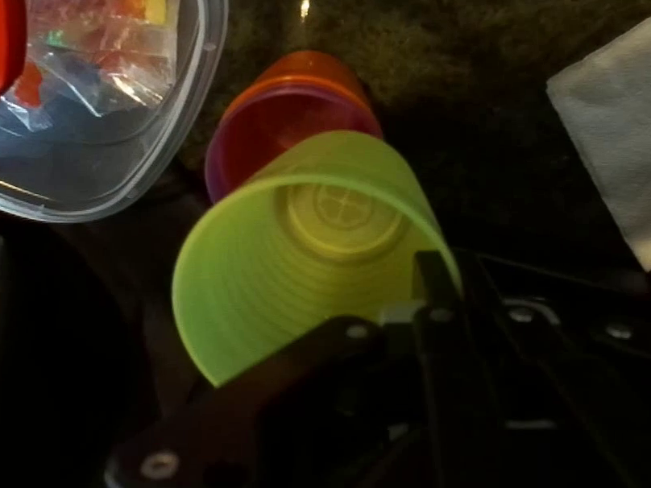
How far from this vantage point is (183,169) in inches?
14.01

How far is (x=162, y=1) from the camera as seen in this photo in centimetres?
26.3

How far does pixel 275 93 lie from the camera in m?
0.231

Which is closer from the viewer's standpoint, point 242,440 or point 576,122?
point 242,440

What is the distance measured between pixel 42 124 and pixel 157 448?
0.831 ft

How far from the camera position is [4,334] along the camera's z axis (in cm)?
30.6

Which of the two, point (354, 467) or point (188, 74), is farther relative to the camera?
point (188, 74)

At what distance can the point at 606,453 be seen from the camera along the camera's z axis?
0.267 feet

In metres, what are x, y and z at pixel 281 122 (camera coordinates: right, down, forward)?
(-0.018, -0.051, 0.248)

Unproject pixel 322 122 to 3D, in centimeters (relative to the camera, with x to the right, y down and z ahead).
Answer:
(-0.1, -5.1, 24.8)

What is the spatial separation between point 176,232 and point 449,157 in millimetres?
175

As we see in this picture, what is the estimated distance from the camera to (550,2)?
0.986 feet

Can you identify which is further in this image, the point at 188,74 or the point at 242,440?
the point at 188,74

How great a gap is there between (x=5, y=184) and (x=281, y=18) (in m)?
0.160

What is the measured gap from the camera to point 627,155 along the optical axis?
34.1cm

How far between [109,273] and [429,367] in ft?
1.010

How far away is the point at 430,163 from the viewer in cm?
35.1

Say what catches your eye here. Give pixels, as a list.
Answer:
- yellow cup (296,258)
